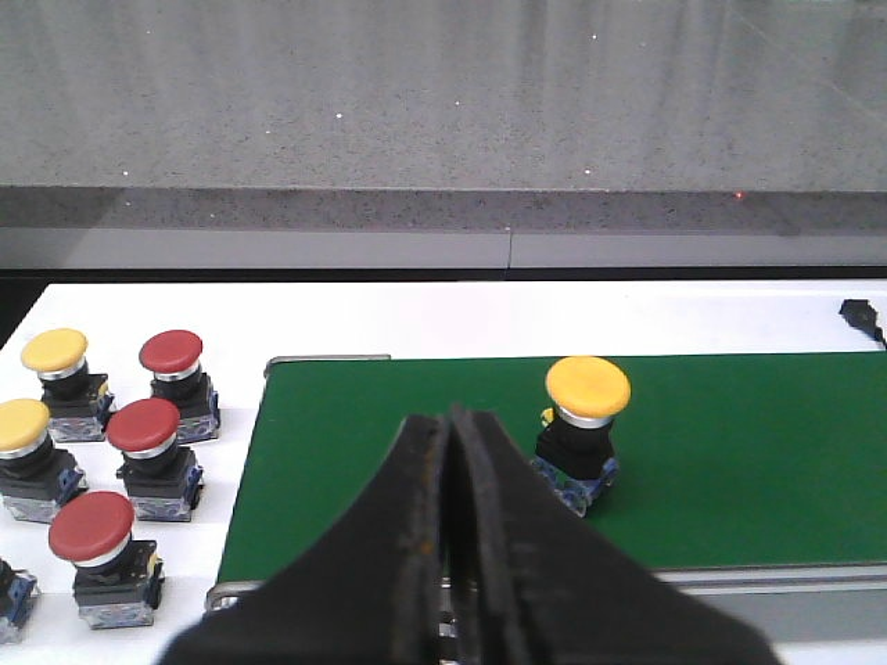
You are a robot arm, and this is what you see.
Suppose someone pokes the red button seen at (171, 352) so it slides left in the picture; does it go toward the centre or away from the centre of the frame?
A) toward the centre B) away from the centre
B) away from the centre
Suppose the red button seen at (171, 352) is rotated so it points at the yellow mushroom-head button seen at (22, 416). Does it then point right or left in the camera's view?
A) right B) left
B) left
